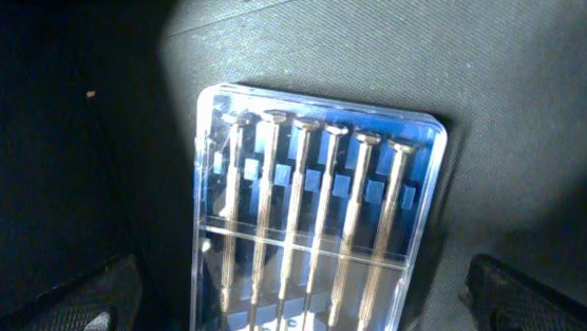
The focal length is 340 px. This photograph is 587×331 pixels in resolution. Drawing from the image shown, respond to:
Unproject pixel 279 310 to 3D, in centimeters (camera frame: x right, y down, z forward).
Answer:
(-0.5, 5.5, 13.0)

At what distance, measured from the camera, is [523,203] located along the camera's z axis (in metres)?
0.108

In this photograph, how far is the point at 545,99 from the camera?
0.098 m

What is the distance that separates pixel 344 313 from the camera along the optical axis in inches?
4.94

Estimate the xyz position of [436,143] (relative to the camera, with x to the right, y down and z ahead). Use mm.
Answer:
(43, -7, 102)

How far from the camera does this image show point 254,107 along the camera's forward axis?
0.357 ft

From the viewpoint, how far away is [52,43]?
115mm

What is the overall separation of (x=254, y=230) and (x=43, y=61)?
8.9 cm

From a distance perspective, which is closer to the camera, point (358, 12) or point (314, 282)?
point (358, 12)

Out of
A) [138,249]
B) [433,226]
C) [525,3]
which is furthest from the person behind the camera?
[138,249]

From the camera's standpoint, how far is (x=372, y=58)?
0.104 metres

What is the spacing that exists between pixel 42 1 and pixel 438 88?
5.08 inches

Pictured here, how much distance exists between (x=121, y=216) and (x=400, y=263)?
0.106 meters

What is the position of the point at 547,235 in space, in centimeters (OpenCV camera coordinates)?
(8.3, 2.3, 11.0)

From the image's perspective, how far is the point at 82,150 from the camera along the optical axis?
122mm

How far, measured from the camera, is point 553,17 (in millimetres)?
92

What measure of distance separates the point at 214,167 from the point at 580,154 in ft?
0.375

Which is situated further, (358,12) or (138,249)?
(138,249)

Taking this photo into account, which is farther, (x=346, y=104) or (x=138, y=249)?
(x=138, y=249)

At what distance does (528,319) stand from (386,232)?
0.048 m

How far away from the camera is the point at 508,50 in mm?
97

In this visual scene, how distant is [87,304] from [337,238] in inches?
2.89

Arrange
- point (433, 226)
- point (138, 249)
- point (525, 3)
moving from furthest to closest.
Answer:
point (138, 249) > point (433, 226) > point (525, 3)
